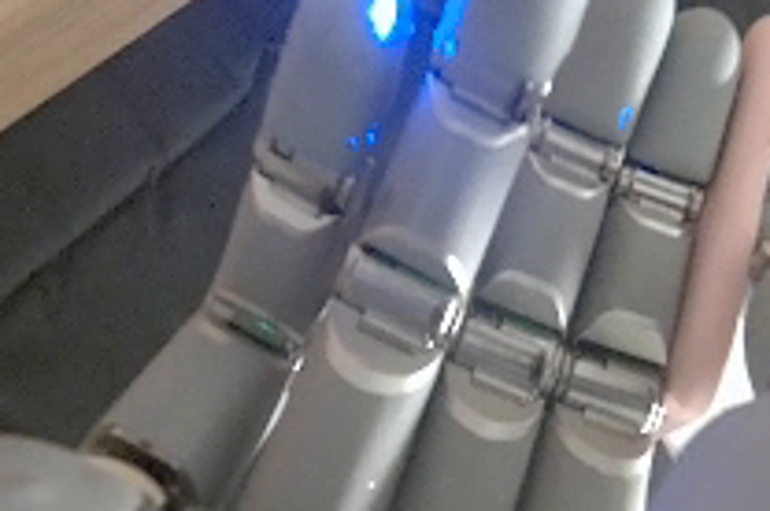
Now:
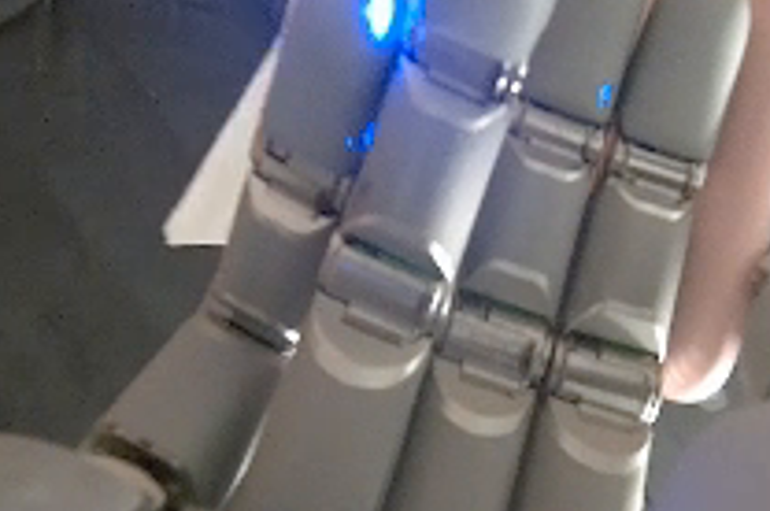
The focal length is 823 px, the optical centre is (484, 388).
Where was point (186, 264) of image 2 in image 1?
hidden
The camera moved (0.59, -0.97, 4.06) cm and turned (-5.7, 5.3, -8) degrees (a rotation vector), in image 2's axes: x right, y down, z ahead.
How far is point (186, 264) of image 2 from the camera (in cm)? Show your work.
In image 1: hidden, so can't triangulate
Estimated depth ≈ 58.8 cm
